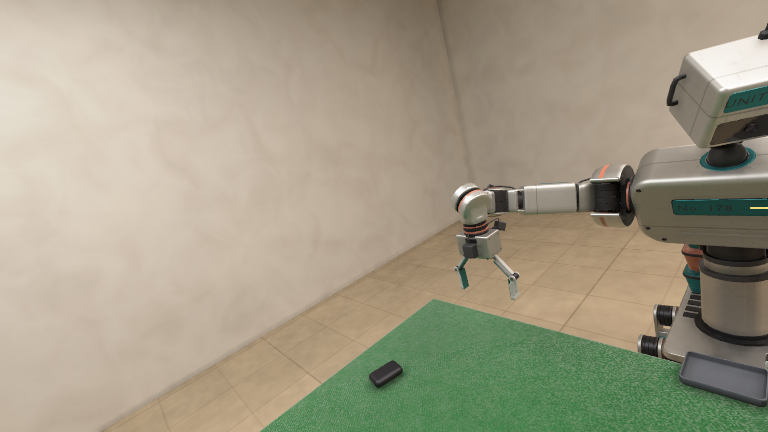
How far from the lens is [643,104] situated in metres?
3.248

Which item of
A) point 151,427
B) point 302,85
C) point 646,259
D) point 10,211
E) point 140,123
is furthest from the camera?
point 302,85

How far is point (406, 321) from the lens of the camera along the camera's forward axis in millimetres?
1274

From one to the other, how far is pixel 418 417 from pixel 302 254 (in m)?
2.562

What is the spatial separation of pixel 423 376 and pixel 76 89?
2737mm

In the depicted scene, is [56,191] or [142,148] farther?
[142,148]

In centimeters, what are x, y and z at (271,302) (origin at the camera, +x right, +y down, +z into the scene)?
(-100.1, 77.0, 307.3)

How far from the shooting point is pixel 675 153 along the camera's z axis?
974mm

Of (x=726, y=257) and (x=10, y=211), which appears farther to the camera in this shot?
(x=10, y=211)

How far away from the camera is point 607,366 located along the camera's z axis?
0.849 meters

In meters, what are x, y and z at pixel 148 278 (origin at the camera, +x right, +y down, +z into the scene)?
(-1.693, 0.449, 2.482)

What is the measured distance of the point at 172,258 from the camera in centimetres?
257.6

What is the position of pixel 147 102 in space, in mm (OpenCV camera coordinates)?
(-1686, -809, 2461)

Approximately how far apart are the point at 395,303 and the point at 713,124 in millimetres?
2480

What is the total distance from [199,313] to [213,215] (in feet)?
2.535

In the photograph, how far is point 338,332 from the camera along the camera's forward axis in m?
2.756

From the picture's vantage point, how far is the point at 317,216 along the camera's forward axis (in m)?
3.356

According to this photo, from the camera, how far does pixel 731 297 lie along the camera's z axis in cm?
101.4

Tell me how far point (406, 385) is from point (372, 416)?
0.414ft

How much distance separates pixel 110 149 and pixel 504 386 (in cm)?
274.5

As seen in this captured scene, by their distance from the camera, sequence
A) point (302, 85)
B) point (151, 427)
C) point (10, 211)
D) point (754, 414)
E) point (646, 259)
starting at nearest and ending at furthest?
point (754, 414) → point (10, 211) → point (151, 427) → point (646, 259) → point (302, 85)

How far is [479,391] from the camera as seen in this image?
876 millimetres
